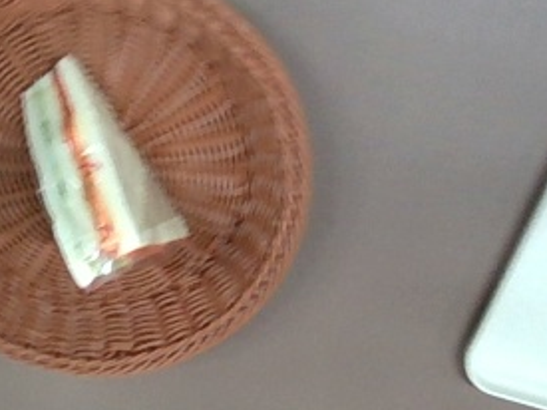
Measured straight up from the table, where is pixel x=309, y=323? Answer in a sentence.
Relative to the table, the height of pixel x=309, y=323 is 0.0 centimeters.
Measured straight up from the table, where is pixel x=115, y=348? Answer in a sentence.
Pixel x=115, y=348 is 4.6 centimeters above the table.
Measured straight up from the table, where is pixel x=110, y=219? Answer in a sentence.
Measured up from the table, pixel x=110, y=219 is at 11.5 centimeters.
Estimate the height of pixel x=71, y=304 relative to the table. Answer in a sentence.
Pixel x=71, y=304 is 1.7 centimeters above the table.
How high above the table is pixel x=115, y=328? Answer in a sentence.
Relative to the table, the height of pixel x=115, y=328 is 3.3 centimeters.
